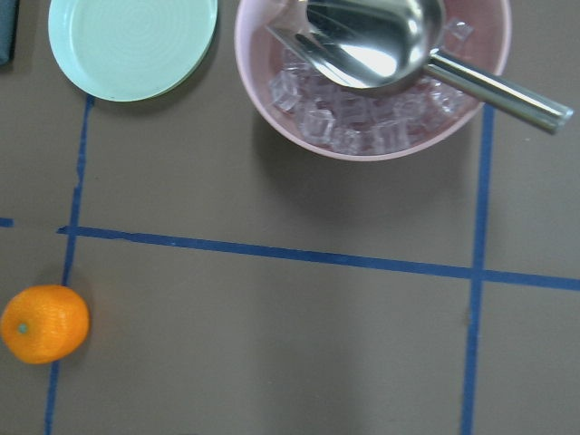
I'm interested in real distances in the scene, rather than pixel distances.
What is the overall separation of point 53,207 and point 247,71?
26.9 centimetres

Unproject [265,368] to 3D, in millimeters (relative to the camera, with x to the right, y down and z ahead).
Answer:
(-25, 146, 403)

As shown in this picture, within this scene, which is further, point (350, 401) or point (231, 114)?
point (231, 114)

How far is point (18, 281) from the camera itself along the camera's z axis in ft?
1.475

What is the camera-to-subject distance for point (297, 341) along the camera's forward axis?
15.73 inches

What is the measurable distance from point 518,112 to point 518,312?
190 millimetres

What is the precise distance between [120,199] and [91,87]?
0.405 feet

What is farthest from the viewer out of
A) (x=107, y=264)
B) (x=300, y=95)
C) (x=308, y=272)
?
(x=107, y=264)

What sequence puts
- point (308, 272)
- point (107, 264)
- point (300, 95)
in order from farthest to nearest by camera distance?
point (107, 264) → point (308, 272) → point (300, 95)

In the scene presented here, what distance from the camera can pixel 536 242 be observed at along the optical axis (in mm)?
374

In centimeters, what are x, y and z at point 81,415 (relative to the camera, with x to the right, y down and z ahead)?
(-21.5, 20.5, 42.8)

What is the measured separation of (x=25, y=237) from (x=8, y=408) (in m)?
0.181

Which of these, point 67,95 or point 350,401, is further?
point 67,95

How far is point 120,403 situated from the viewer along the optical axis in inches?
16.63

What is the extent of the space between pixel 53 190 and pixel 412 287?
1.265ft

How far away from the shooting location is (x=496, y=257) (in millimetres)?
378

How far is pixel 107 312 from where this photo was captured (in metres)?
0.431

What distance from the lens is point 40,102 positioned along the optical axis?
1.512ft

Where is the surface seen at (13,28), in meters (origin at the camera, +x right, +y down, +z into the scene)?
(-0.314, -0.212, 0.470)

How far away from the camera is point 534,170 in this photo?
0.379 meters

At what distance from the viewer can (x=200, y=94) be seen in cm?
43.2

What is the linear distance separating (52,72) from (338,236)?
0.363 meters
